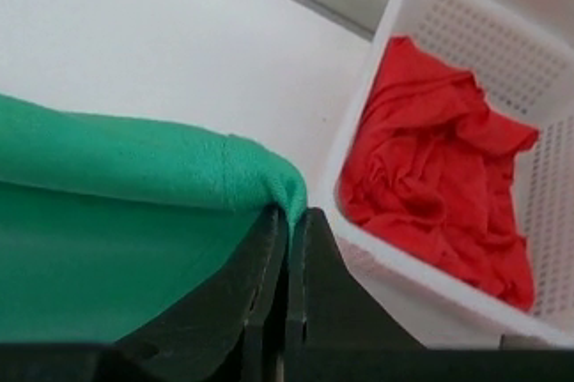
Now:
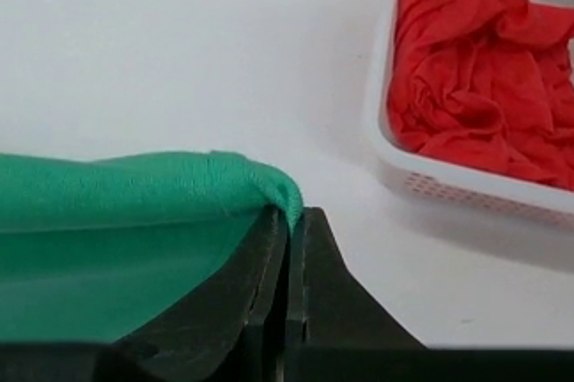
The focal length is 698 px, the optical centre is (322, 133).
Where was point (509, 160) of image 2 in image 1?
[442, 253]
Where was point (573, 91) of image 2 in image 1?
[510, 201]
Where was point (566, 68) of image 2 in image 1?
[508, 178]
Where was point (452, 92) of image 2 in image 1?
[404, 177]
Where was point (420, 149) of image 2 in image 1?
[364, 223]
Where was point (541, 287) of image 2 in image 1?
hidden
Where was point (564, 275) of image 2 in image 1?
hidden
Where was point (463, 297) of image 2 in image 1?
hidden
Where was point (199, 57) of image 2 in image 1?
[174, 81]
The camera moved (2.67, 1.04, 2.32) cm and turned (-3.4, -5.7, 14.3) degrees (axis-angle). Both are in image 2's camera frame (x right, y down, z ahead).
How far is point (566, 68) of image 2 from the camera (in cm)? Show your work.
Same point in image 1: (508, 178)
Lens distortion: small
With the camera's turn undone = (508, 178) rotated by (3.4, 5.7, -14.3) degrees = (584, 80)
Parallax in x = 584 - 566 = 18 px
Pixels from centre = 584 - 322 = 262 px
Depth = (focal length * move right - pixels from centre * move ahead) / parallax = (698 * 2.67 - 262 * 2.32) / 18 = (1863.66 - 607.84) / 18 = 1255.82 / 18 = 69.8 cm
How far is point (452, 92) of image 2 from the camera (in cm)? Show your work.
Same point in image 1: (404, 177)
Lens distortion: small
With the camera's turn undone = (404, 177) rotated by (3.4, 5.7, -14.3) degrees = (478, 106)
Parallax in x = 478 - 452 = 26 px
Pixels from centre = 478 - 322 = 156 px
Depth = (focal length * move right - pixels from centre * move ahead) / parallax = (698 * 2.67 - 156 * 2.32) / 26 = (1863.66 - 361.92) / 26 = 1501.74 / 26 = 57.8 cm
